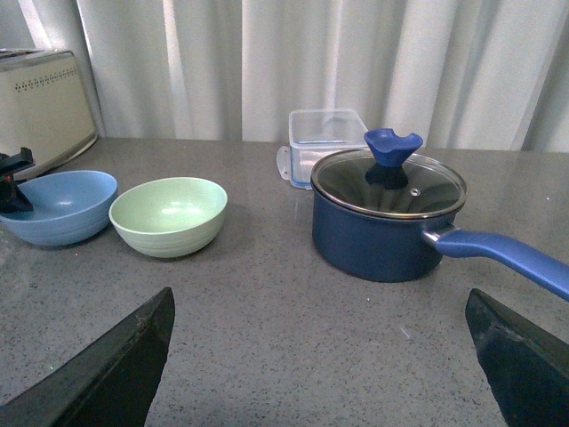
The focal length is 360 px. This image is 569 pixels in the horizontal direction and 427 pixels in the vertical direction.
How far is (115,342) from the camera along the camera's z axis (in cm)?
7.5

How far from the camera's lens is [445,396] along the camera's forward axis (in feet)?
0.90

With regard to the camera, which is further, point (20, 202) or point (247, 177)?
point (247, 177)

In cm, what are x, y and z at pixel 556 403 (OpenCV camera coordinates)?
(5.5, 3.8, 7.1)

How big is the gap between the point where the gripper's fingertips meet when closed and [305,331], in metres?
0.24

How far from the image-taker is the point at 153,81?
2.437ft

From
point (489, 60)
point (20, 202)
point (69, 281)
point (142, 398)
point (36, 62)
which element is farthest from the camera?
point (489, 60)

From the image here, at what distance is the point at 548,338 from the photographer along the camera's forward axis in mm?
78

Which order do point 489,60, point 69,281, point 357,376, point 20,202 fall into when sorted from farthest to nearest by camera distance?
point 489,60 > point 20,202 > point 69,281 > point 357,376

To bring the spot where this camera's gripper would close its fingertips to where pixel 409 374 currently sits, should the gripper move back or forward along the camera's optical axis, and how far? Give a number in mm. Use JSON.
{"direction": "forward", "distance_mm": 188}

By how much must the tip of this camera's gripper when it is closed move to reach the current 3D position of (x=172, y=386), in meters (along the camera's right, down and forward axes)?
(-0.097, 0.112, 0.179)

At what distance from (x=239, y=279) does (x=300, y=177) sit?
0.24m

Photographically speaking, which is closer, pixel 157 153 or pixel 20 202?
pixel 20 202

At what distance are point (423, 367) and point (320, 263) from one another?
157 mm

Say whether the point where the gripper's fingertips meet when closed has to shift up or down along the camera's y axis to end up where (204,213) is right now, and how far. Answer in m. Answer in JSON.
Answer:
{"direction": "up", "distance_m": 0.028}

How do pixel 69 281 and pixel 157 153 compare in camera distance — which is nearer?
pixel 69 281

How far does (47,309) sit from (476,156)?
2.458ft

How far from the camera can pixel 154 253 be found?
1.267 feet

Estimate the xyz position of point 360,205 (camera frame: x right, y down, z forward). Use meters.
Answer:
(0.074, -0.012, 0.346)

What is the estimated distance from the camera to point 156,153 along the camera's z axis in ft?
2.33

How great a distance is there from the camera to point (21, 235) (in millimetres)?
400

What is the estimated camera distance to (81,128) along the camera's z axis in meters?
0.71

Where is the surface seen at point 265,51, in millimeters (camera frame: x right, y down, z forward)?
(-38, -319, 674)

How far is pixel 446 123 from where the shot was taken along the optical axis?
0.74m

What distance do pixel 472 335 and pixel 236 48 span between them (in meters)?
0.72

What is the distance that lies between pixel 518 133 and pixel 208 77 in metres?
0.65

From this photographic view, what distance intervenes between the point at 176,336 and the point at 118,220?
16.3 centimetres
